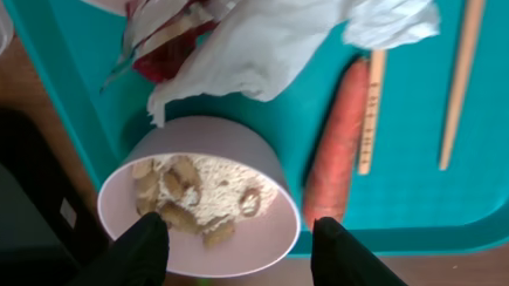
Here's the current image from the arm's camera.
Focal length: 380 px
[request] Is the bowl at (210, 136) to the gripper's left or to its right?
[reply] left
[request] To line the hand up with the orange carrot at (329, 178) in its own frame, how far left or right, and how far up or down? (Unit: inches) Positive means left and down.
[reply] (-2.1, 2.9)
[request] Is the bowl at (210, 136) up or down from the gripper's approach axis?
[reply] down
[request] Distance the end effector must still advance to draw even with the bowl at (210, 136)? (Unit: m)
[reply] 0.106
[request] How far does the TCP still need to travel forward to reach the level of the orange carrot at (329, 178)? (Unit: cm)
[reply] 11.4
